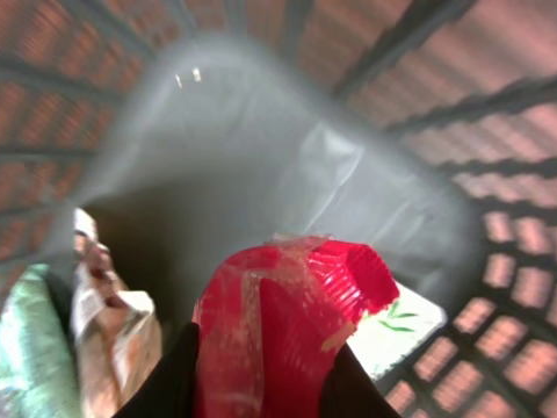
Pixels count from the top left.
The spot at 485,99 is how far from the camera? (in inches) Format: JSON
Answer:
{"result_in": 5}
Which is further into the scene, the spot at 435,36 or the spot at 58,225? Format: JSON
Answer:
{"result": "spot at 58,225"}
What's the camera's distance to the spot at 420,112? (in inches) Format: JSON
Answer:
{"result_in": 6}
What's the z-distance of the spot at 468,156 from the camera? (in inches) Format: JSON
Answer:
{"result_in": 7}
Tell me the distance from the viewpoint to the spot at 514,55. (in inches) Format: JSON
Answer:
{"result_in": 4}
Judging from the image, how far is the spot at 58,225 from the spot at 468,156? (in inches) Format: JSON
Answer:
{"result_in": 9}
